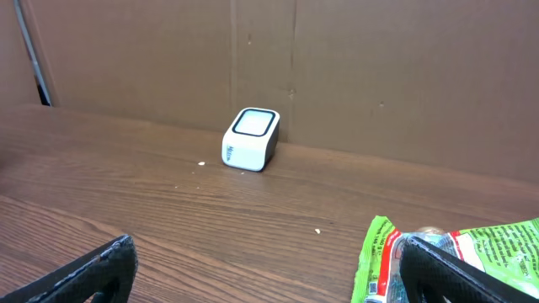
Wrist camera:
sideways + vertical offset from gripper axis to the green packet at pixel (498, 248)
right 201 mm / down 105 mm

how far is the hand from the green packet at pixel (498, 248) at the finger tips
251 mm

